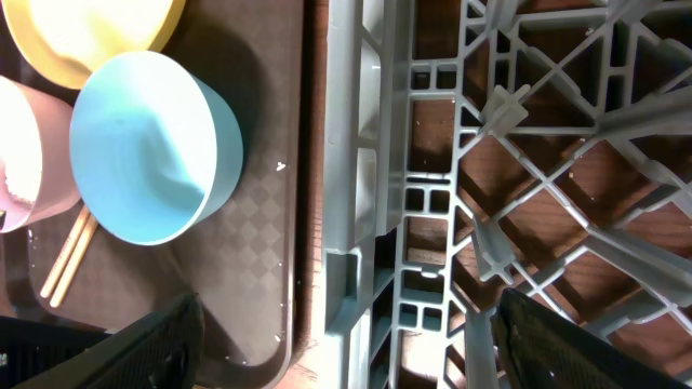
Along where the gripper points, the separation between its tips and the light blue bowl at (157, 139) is 18.8 centimetres.
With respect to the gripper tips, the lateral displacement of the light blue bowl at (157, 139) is 14.3 centimetres left.
